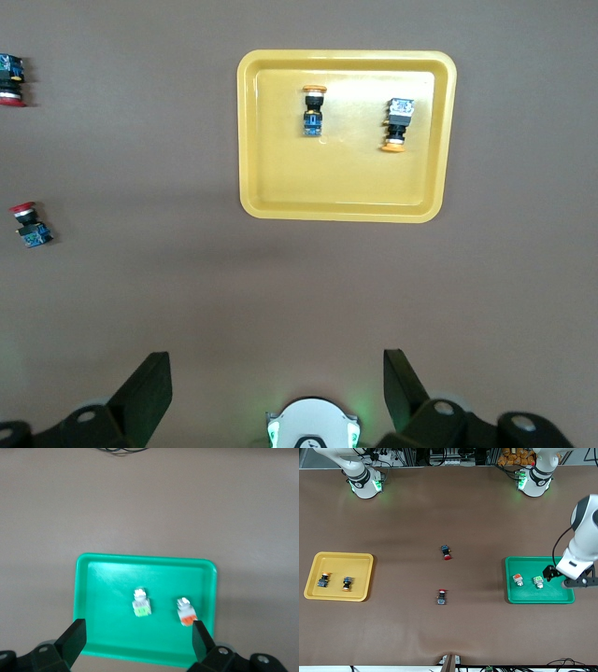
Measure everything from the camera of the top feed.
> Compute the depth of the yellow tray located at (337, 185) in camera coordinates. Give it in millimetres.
618
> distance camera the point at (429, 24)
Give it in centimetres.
54.2
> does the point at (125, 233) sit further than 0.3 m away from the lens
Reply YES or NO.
YES
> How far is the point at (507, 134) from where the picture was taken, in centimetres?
57.3
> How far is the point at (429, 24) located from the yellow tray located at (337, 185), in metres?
0.282
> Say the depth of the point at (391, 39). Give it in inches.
21.7
